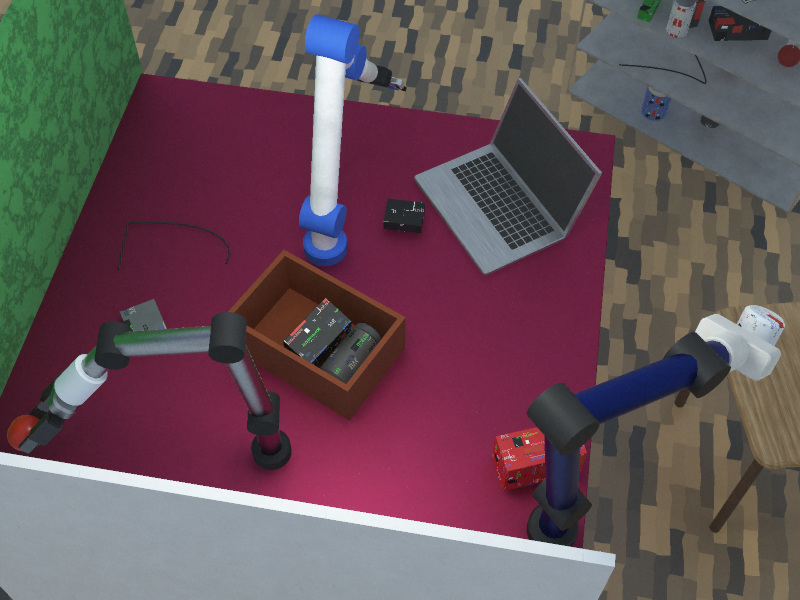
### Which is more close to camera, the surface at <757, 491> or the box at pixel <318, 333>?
the box at pixel <318, 333>

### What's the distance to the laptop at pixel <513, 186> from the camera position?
around 2.41 m

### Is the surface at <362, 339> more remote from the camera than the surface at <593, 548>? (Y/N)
N

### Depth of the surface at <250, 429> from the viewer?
around 1.89 m

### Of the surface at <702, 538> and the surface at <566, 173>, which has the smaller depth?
the surface at <566, 173>

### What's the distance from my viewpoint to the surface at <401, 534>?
around 1.63 m

